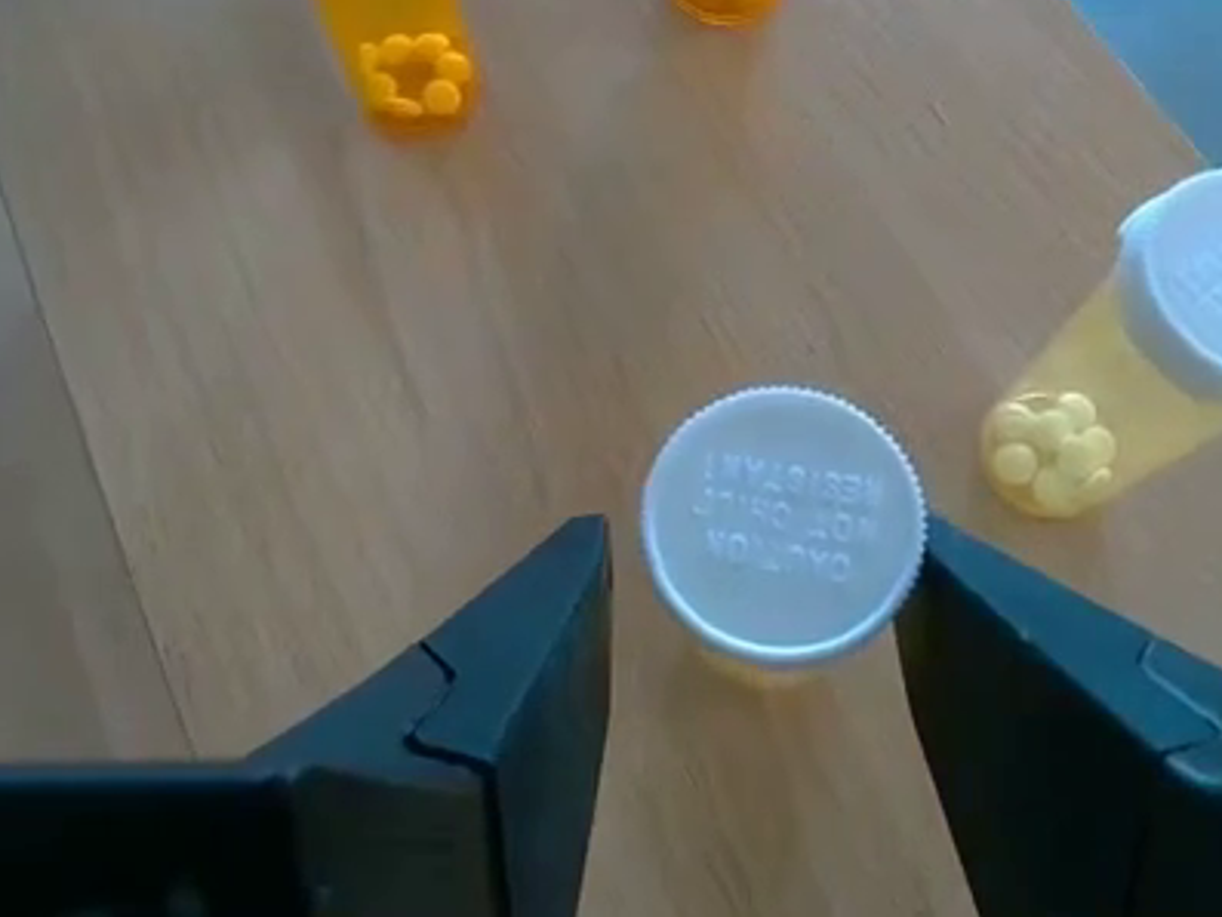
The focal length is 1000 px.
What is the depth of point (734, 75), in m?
0.185
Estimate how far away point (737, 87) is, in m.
0.184
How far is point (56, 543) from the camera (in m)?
0.292
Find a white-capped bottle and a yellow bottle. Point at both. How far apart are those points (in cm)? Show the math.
White-capped bottle: at (783, 521), depth ≈ 9.1 cm
Yellow bottle: at (1192, 336), depth ≈ 10.0 cm
Gap across the image ≈ 4.6 cm
Depth gap = 10.0 − 9.1 = 0.9 cm
Distance = √(gap across the image² + depth gap²) = √(4.6² + 0.9²) = 4.7 cm
